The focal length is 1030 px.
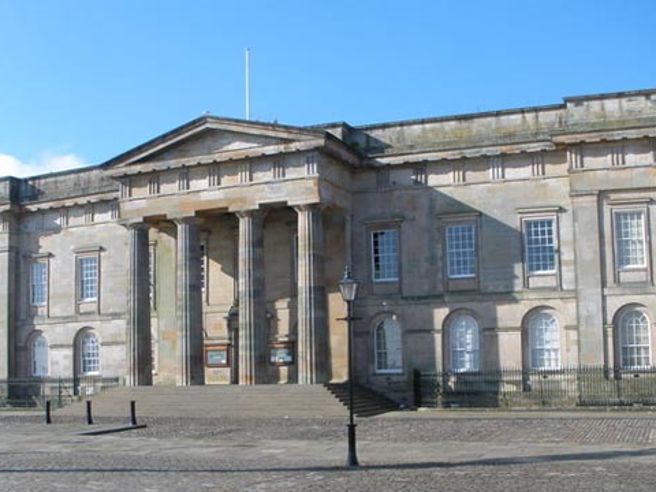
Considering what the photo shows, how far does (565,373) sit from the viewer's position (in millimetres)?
37987

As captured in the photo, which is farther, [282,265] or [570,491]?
[282,265]

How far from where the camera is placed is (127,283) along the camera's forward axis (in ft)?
150

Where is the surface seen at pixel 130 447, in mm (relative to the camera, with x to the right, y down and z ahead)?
(-5148, 5256, 26734)

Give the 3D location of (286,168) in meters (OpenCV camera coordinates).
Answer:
(-1.59, -2.95, 39.32)

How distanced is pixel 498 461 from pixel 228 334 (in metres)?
23.9

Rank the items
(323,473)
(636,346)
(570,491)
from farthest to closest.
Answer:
(636,346) > (323,473) > (570,491)

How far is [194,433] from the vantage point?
30.7 meters

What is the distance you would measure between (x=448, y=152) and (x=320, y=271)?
6.84 metres

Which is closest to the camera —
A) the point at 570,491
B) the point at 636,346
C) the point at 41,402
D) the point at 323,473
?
the point at 570,491

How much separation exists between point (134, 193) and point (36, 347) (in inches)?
497

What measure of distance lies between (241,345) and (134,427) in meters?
7.47

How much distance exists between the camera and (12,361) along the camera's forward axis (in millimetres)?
50599

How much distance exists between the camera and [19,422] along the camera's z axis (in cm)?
3713

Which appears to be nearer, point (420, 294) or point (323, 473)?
point (323, 473)

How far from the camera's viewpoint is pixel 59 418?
125ft

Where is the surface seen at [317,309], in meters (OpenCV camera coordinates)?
(-0.38, 2.38, 38.59)

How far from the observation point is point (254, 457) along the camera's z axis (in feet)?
77.5

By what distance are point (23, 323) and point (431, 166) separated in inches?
896

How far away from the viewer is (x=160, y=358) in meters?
45.3

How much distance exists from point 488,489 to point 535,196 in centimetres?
2368

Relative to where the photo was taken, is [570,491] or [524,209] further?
[524,209]

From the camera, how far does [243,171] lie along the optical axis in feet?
132
